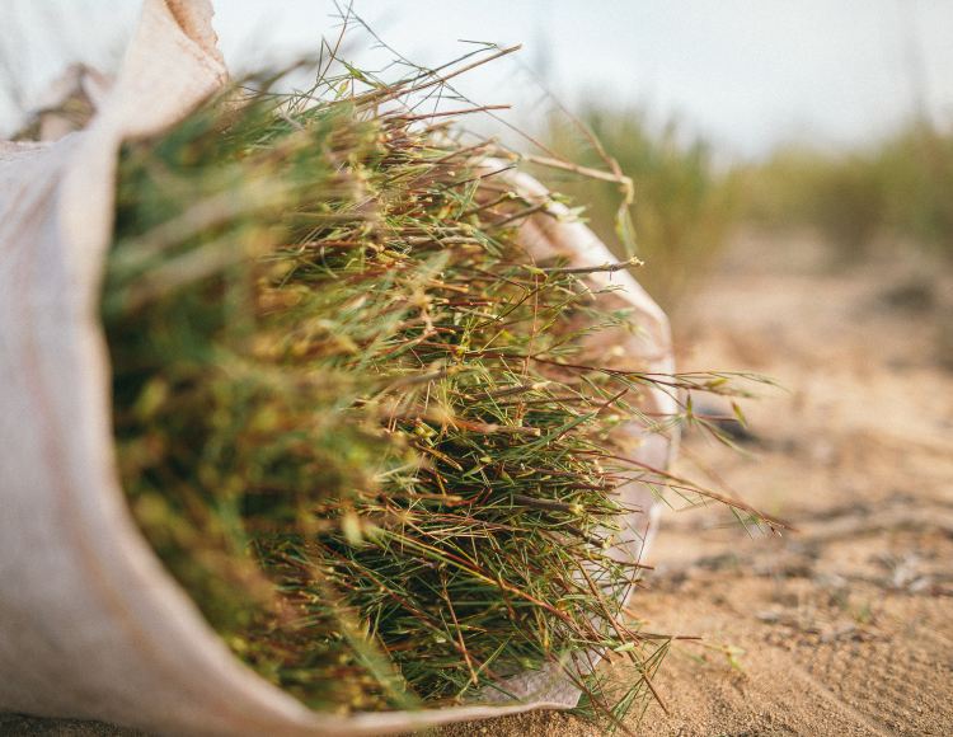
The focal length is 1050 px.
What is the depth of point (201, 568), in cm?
56.3
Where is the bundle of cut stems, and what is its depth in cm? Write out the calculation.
Location: (366, 403)
Edge pixels: (203, 108), (610, 713)
Apparent span = √((610 - 203)² + (713 - 108)²) = 729 px
True span ≈ 45.0 cm
Depth = focal length · true span / apparent span = 1050 · 45.0 / 729 = 64.8 cm
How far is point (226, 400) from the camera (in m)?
0.560
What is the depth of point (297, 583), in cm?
64.3
